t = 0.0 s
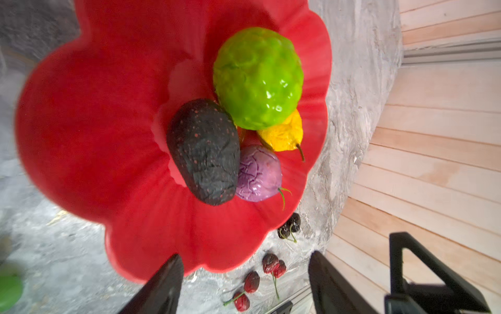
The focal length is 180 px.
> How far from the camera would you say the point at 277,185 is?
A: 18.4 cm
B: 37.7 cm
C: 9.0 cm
A
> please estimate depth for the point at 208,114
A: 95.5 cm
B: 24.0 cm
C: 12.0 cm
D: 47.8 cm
C
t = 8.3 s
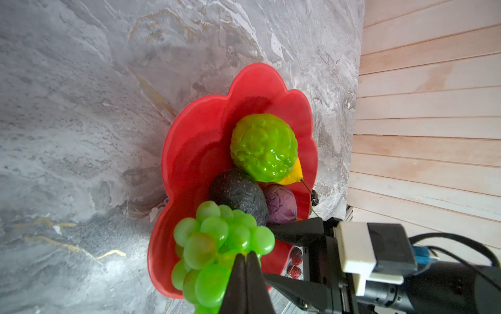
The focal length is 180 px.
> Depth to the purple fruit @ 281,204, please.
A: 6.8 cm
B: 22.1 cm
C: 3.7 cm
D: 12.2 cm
B
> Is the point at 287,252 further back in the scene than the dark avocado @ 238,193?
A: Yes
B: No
A
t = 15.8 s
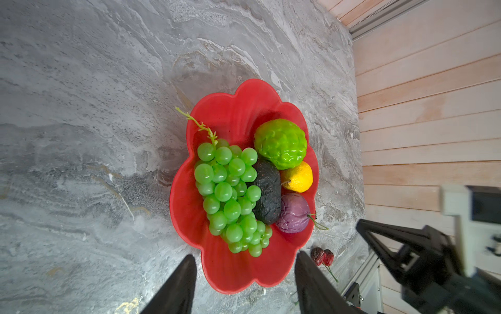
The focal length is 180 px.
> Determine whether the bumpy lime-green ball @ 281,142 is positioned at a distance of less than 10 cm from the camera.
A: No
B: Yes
A
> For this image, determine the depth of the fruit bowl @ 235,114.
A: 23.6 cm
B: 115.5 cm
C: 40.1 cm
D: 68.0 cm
A
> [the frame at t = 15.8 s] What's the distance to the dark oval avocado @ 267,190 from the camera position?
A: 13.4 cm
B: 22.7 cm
B
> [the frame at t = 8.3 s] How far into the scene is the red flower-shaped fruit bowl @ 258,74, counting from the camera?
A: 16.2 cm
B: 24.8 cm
A
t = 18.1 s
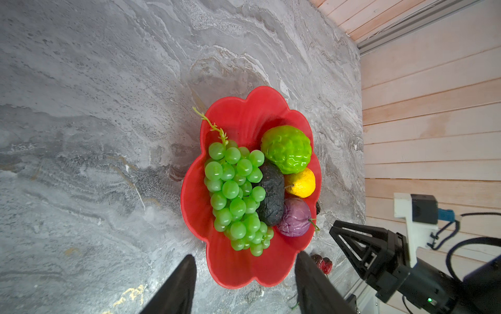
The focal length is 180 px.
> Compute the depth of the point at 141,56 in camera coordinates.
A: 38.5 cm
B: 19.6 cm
B
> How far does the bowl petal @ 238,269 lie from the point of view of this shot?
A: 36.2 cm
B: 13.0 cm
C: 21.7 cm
C
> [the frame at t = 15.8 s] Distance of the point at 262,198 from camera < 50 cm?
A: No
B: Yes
B
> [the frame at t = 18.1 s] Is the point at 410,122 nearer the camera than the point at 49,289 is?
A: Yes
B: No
B
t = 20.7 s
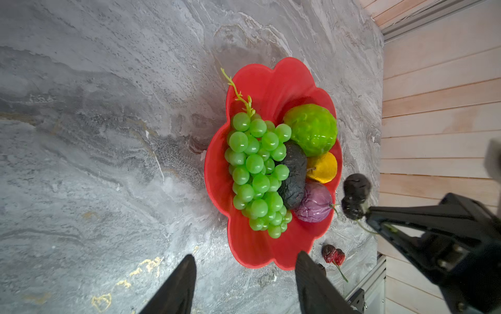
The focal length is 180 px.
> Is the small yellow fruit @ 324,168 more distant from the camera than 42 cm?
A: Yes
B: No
B
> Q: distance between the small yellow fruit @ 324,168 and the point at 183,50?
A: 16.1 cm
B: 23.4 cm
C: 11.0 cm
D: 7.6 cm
B
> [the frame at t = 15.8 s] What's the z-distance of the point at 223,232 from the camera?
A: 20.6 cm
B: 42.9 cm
A
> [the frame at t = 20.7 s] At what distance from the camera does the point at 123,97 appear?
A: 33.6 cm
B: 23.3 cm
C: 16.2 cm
C
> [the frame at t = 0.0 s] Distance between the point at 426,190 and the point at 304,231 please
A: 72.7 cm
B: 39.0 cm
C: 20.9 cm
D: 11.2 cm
B
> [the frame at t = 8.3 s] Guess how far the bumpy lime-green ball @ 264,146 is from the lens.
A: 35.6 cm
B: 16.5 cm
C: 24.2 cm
B
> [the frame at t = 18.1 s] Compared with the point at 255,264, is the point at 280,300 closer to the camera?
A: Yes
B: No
B
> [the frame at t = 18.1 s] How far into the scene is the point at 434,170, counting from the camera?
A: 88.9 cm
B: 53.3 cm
B
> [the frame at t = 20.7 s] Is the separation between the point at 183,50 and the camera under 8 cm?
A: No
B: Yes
A
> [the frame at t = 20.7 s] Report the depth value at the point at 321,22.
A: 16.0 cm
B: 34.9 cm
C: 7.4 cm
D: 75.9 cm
B
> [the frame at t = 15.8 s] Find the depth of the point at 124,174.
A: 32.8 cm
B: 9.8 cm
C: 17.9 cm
C
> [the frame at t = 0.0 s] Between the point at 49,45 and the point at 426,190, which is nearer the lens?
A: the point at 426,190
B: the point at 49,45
B
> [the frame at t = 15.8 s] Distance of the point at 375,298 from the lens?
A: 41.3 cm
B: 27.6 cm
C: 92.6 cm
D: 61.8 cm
D
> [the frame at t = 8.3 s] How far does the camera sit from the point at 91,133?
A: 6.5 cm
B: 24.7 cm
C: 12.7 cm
C
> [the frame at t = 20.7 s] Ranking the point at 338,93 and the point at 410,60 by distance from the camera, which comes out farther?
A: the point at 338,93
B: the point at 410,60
B
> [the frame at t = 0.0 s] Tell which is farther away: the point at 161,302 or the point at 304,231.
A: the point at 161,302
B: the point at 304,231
B
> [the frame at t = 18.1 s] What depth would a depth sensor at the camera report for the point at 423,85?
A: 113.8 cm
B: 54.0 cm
B
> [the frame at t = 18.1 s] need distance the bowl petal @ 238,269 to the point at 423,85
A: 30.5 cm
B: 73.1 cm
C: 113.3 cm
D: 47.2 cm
B
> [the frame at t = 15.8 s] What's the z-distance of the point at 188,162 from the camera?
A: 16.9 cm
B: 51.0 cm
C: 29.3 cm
A
